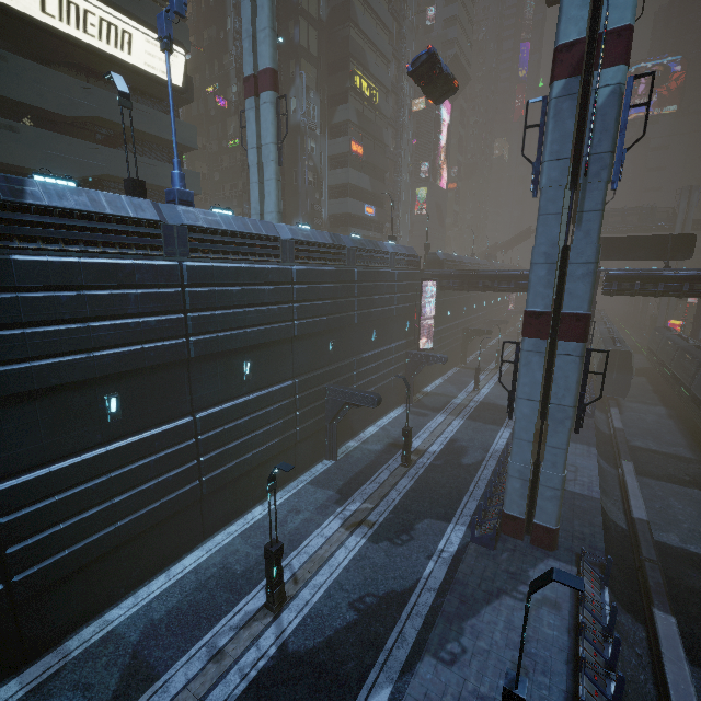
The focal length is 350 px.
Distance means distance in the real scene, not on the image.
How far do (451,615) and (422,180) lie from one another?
61.8 m

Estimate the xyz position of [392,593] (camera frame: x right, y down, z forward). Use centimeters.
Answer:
(156, 900, 1300)

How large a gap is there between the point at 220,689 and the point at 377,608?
5265 mm

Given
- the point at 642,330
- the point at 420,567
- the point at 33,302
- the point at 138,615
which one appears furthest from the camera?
the point at 642,330

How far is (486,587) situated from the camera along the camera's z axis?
1326 centimetres

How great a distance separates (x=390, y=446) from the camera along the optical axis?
24.2m

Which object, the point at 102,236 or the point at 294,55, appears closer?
the point at 102,236

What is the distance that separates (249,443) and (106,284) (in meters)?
9.11

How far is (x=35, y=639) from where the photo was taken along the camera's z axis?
10.6m

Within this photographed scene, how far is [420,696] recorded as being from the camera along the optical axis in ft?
32.2

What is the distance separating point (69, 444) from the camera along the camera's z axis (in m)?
10.7

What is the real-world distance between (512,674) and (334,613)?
6139 millimetres

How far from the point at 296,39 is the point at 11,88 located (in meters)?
23.5

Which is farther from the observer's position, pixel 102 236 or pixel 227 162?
pixel 227 162

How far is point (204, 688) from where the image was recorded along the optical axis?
391 inches

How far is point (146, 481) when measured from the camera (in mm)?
12898

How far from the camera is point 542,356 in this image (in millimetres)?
13820

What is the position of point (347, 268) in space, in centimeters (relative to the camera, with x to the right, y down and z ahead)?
(-17, -512, 2200)

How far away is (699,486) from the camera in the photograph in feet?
71.0

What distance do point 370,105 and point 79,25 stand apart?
28.8 metres

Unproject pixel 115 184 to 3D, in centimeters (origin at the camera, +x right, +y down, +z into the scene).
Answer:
(-1479, -1045, 2206)

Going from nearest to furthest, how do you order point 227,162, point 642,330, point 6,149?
point 6,149 < point 227,162 < point 642,330

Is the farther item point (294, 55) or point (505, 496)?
point (294, 55)
